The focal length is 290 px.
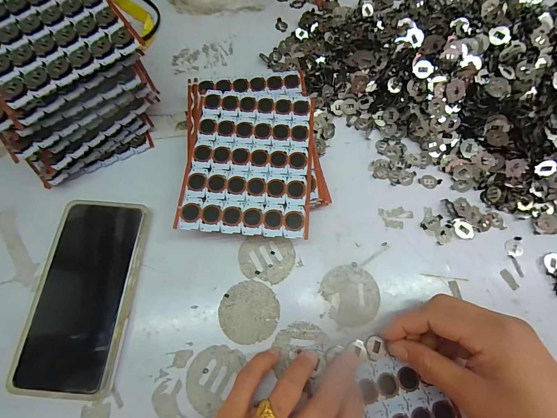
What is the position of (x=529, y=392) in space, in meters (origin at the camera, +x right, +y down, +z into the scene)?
(0.147, 0.107, 0.169)

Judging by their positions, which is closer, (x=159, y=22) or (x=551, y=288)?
(x=551, y=288)

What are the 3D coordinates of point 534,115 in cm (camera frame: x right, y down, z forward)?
(24.7, -9.0, 27.9)

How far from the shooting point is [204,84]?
30.8 cm

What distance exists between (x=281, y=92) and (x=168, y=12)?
22.9cm

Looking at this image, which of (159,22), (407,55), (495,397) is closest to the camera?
(495,397)

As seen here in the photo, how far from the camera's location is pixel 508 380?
0.574 feet

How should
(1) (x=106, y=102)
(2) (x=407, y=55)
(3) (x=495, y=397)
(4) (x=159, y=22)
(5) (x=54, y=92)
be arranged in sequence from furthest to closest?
(4) (x=159, y=22) > (2) (x=407, y=55) > (1) (x=106, y=102) > (5) (x=54, y=92) > (3) (x=495, y=397)

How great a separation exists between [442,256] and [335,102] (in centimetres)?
20.2

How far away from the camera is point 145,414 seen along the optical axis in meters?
0.236

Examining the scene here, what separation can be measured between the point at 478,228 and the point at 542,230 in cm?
6.2

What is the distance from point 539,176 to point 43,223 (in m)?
0.493

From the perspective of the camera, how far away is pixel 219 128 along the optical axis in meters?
0.287

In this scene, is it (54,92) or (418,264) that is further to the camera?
(418,264)

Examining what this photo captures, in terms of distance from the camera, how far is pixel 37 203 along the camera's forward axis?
291mm

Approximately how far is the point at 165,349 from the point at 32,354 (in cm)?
10.6

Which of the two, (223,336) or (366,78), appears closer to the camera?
(223,336)

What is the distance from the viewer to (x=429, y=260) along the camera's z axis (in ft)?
0.921

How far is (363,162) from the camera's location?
1.038ft

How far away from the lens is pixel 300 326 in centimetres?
26.0

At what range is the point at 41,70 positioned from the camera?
0.230 metres

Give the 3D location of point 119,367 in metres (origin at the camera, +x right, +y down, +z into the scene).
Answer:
(-0.136, 0.135, 0.246)

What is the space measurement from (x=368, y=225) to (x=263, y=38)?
0.281m
